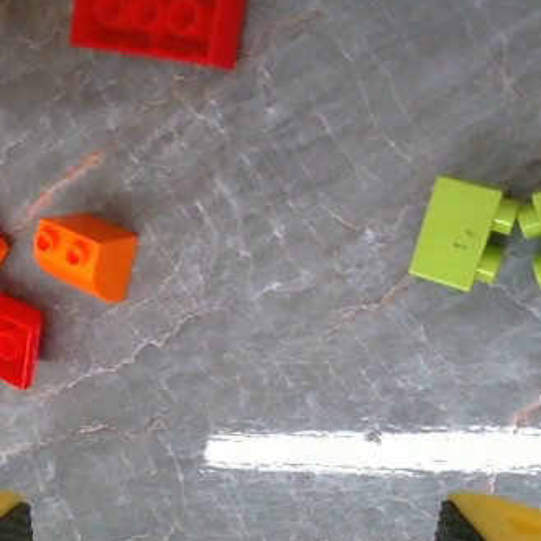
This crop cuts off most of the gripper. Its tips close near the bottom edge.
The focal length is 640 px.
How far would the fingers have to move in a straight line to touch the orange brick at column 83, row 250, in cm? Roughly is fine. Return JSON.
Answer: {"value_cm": 18}
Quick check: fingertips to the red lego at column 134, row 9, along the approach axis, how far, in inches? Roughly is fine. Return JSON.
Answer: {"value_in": 7}
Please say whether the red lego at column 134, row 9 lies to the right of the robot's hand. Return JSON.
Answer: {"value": false}
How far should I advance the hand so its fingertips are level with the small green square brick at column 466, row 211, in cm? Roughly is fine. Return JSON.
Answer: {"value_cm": 11}
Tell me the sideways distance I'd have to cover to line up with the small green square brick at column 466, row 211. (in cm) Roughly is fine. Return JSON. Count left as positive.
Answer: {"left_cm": -7}
